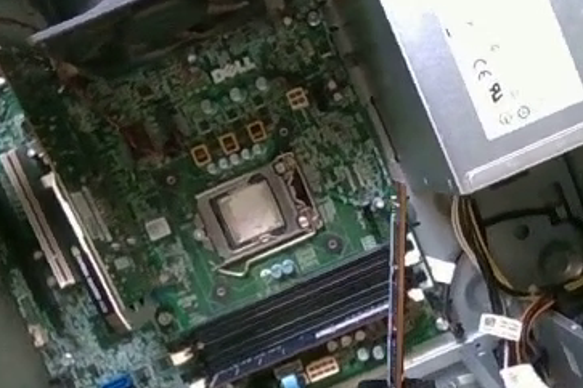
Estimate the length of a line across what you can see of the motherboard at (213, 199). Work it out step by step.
Physical size ~ 24.6 cm
Endpoints: (7, 284), (376, 134)
Apparent size = sqrt((376 - 7)**2 + (284 - 134)**2) = 398 px
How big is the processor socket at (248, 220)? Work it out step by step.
Physical size ~ 6.9 cm
Endpoints: (208, 240), (309, 191)
Apparent size = sqrt((309 - 208)**2 + (240 - 191)**2) = 112 px
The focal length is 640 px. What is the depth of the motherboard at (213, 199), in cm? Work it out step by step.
Depth = focal length * physical size / apparent size = 640 * 24.6 / 398 = 39.6 cm
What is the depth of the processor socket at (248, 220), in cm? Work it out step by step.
Depth = focal length * physical size / apparent size = 640 * 6.9 / 112 = 39.4 cm
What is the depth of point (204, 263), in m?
0.393
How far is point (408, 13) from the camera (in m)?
0.245
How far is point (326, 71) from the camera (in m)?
0.386
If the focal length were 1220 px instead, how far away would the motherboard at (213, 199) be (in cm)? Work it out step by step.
Depth = focal length * physical size / apparent size = 1220 * 24.6 / 398 = 75.4 cm
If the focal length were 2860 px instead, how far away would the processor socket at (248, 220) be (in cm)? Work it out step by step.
Depth = focal length * physical size / apparent size = 2860 * 6.9 / 112 = 176.2 cm
